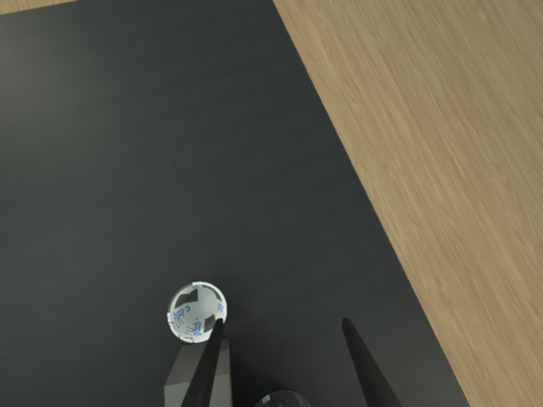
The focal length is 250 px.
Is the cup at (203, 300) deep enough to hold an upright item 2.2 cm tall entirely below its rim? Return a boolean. True
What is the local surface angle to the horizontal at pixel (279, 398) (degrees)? 90°
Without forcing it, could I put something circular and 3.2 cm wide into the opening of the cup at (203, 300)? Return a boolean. True
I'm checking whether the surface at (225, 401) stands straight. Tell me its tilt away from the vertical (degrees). 88°
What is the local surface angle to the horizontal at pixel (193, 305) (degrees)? 0°
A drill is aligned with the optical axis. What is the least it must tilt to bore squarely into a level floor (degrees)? 14°
